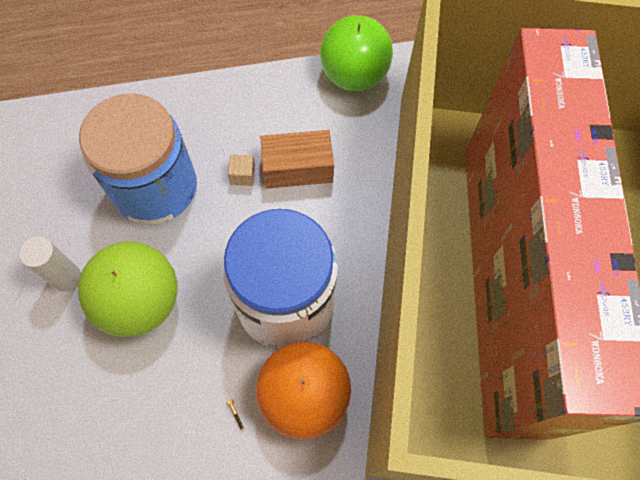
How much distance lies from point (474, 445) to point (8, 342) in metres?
0.422

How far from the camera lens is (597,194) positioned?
406 mm

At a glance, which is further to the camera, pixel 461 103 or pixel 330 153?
pixel 461 103

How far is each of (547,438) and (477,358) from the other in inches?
3.37

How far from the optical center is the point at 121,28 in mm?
1531

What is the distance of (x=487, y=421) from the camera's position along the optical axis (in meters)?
0.515

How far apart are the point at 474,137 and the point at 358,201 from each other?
12.7 centimetres

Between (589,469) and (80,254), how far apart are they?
494 millimetres

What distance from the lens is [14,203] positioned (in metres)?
0.605

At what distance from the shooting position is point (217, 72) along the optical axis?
666 mm

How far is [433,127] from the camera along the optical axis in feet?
2.095

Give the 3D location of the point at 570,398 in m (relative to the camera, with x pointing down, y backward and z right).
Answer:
(0.092, -0.356, 0.146)

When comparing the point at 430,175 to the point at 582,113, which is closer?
the point at 582,113

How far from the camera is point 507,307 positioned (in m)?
0.470

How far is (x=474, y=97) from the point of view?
0.622 meters

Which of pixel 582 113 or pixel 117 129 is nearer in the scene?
pixel 582 113

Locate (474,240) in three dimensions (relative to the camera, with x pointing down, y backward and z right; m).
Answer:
(0.000, -0.577, 0.146)
